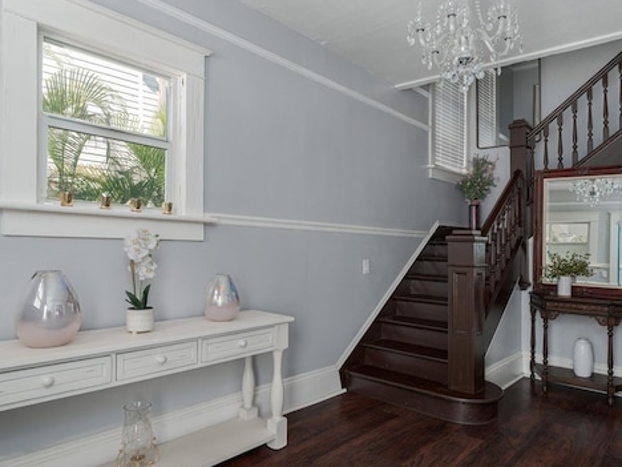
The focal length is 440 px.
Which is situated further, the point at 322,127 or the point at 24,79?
the point at 322,127

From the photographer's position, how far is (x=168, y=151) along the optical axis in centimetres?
283

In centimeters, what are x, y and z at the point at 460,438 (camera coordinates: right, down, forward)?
(102, 140, 286)

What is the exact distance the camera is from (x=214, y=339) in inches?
97.0

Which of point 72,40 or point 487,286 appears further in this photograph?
point 487,286

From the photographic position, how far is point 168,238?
108 inches

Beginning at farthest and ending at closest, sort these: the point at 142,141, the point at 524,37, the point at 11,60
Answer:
1. the point at 524,37
2. the point at 142,141
3. the point at 11,60

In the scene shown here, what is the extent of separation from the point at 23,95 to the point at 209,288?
1316 mm

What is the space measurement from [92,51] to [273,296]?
190cm

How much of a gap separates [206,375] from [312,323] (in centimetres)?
101

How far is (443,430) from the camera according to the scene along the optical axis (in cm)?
299

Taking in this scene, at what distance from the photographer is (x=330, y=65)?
3.80 metres

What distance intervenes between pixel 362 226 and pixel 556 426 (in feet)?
7.42

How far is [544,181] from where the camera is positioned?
4.17m

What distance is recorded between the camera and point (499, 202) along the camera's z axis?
12.8ft

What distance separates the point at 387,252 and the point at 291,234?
1.33m

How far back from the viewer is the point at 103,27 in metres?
2.49

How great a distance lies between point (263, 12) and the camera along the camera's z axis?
129 inches

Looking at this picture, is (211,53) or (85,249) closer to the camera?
(85,249)

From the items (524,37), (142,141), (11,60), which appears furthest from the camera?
(524,37)

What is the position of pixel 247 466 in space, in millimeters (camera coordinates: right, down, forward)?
(-364, 1366, 2568)

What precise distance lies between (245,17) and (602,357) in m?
4.34

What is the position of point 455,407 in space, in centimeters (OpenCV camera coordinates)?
(107, 130, 313)
